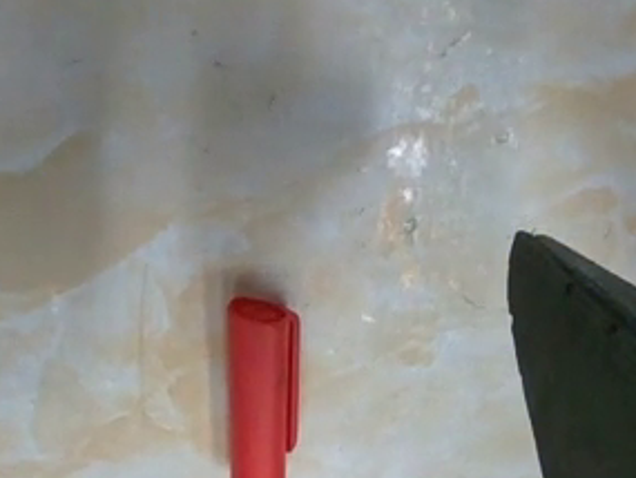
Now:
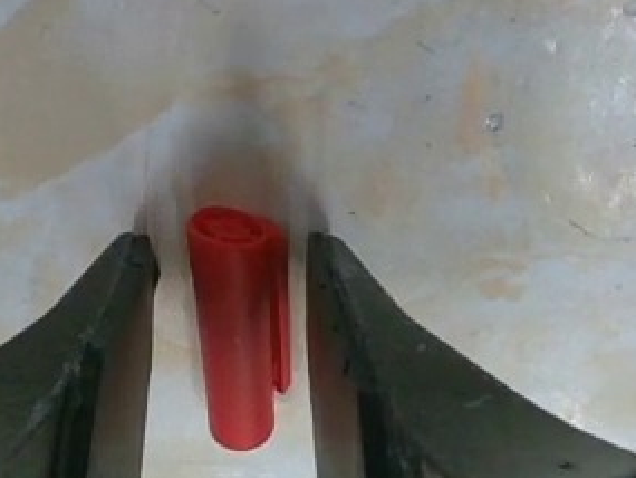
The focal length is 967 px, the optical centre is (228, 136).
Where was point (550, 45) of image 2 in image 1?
[447, 166]
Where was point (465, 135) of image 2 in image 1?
[389, 236]
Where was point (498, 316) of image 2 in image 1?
[415, 379]
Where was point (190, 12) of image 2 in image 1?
[187, 151]
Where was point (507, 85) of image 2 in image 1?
[419, 197]
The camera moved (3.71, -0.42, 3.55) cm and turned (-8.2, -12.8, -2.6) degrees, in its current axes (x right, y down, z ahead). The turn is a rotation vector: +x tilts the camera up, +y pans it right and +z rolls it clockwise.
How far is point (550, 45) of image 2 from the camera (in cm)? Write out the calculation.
Match in image 1: (447, 166)
Lens distortion: small
With the camera's turn undone = (447, 166) rotated by (8.2, 12.8, 2.6) degrees = (694, 39)
Shift in x = 694 - 550 = 144 px
Pixels from centre = 694 - 228 = 466 px
Depth = (focal length * move right - pixels from centre * move ahead) / shift = (967 * 3.71 - 466 * 3.55) / 144 = (3587.57 - 1654.3) / 144 = 1933.27 / 144 = 13.4 cm
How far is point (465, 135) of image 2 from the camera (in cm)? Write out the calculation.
Match in image 1: (389, 236)
Lens distortion: small
With the camera's turn undone = (389, 236) rotated by (8.2, 12.8, 2.6) degrees = (620, 111)
Shift in x = 620 - 465 = 155 px
Pixels from centre = 620 - 228 = 392 px
Depth = (focal length * move right - pixels from centre * move ahead) / shift = (967 * 3.71 - 392 * 3.55) / 155 = (3587.57 - 1391.6) / 155 = 2195.97 / 155 = 14.2 cm
